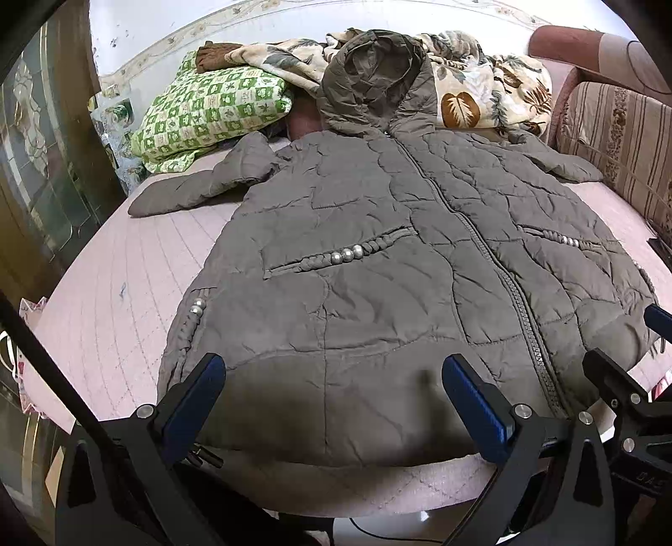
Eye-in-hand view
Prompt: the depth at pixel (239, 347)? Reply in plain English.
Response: Maybe 5.7 inches.

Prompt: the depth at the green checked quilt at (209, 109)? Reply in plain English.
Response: Maybe 19.3 inches.

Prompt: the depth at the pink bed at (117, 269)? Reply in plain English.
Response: Maybe 11.7 inches.

